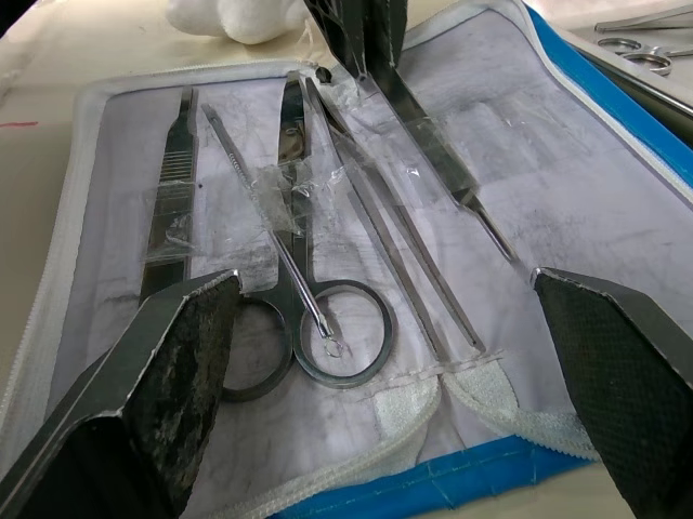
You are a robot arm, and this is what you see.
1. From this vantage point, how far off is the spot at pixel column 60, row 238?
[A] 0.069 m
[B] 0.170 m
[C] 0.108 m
[C] 0.108 m
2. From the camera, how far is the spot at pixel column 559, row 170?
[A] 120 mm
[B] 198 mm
[A] 120 mm
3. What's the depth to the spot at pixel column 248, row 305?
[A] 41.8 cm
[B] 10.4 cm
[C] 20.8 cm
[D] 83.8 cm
[B] 10.4 cm
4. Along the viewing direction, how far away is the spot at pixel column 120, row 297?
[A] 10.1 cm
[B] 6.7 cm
[A] 10.1 cm
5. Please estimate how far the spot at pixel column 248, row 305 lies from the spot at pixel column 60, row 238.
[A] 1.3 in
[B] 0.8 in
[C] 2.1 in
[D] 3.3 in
[C] 2.1 in
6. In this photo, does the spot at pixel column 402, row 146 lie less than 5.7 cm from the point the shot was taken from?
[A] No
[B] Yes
[A] No
